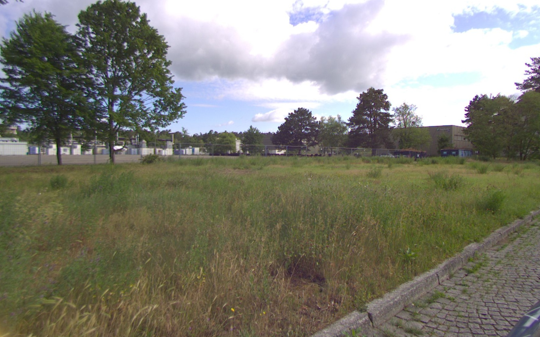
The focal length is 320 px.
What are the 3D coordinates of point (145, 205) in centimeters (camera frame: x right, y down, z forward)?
(-227, 65, 597)

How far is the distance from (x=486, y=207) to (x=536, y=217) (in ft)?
5.04

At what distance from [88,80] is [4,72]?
4.76 meters

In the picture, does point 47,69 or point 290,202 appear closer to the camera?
point 290,202

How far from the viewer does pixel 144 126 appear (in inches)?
868

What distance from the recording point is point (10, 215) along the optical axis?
14.0ft

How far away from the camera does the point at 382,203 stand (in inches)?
261

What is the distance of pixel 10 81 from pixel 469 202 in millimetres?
24610

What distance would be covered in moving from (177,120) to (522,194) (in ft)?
71.2

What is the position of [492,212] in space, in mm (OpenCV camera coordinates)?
(4811, 915, 6943)

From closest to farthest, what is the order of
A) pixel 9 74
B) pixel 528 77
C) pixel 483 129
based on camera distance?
pixel 9 74
pixel 483 129
pixel 528 77

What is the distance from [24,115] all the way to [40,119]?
117 cm

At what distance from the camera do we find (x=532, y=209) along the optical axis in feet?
26.8

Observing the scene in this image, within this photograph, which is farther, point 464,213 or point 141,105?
point 141,105

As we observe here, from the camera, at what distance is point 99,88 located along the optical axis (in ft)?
68.4

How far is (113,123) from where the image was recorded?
72.1 ft

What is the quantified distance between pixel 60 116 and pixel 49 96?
203 centimetres

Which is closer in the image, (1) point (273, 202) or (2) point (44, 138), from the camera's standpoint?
(1) point (273, 202)

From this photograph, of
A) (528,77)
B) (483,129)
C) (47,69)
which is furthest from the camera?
(528,77)

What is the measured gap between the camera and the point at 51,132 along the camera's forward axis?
798 inches

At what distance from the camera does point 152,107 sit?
25060 mm

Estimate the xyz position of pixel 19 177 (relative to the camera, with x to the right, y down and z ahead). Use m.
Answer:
(-10.58, 0.35, 13.82)

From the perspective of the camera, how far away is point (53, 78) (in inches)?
748
